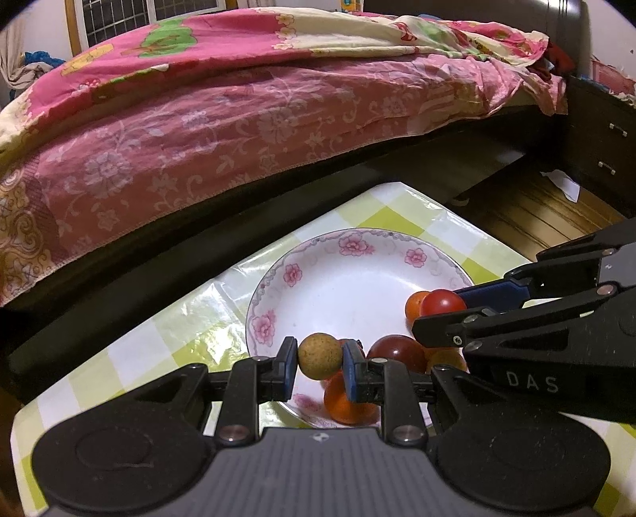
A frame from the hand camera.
Compute the depth of the point at <338, 183> in camera coordinates. Use inches. Tell me briefly.
Answer:
Around 12.9 in.
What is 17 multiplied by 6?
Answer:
17 multiplied by 6 is 102.
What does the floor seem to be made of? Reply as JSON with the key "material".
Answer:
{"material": "wood"}
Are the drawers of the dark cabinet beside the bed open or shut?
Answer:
The drawers that can be seen are shut.
Depth estimate for the pink floral quilt located at <239, 100>, please. Use inches. Tell me briefly.
Answer:
Roughly 9.1 in from the viewpoint.
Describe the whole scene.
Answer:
A black gripper reaches over a floral plate holding several small round fruits or vegetables, with a tan one between its jaws. The plate sits on a shiny checked cover, next to a bed with colourful bedding. A dark cabinet with drawers stands beside the bed on a wooden floor.
